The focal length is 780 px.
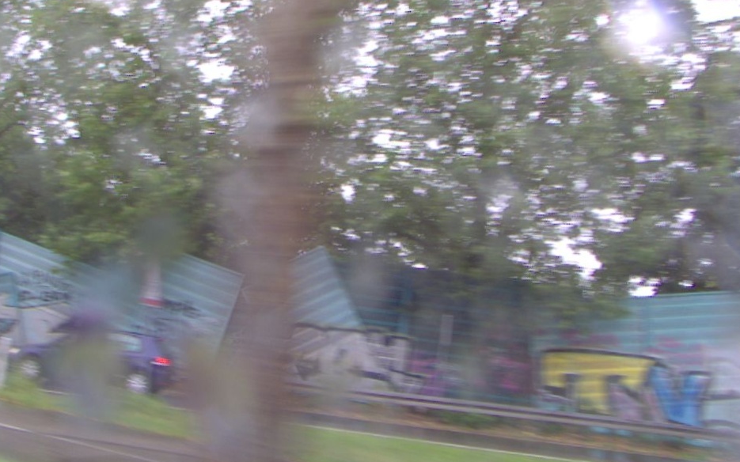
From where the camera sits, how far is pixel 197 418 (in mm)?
13213

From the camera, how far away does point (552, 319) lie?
2300 cm

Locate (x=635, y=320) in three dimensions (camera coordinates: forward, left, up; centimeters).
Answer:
(2305, -746, -252)

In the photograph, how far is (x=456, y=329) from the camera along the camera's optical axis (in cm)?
2300

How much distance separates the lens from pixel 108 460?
27.3 ft

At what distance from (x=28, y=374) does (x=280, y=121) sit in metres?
16.0

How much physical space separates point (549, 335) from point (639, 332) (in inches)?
98.1

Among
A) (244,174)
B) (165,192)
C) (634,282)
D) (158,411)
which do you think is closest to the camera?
(244,174)

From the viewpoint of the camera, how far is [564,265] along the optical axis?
23.0 metres

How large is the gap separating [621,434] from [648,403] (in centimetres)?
115

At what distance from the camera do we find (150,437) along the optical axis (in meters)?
11.0

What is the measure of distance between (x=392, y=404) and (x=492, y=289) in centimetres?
445

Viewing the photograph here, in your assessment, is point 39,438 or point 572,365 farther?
point 572,365

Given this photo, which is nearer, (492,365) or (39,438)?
(39,438)

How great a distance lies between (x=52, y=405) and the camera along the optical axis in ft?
41.7

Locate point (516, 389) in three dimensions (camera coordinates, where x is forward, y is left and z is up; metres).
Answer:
(22.87, -4.21, -4.43)

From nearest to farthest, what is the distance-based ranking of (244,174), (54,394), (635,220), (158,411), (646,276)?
(244,174) < (158,411) < (54,394) < (635,220) < (646,276)

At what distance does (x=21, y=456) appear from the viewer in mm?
7903

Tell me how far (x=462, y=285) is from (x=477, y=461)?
8674 mm

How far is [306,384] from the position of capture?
21116 mm

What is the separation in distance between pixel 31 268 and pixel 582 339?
16.3 m

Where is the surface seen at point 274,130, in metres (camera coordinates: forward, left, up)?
(3.80, 0.46, 0.45)

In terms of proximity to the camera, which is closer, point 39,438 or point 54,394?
point 39,438
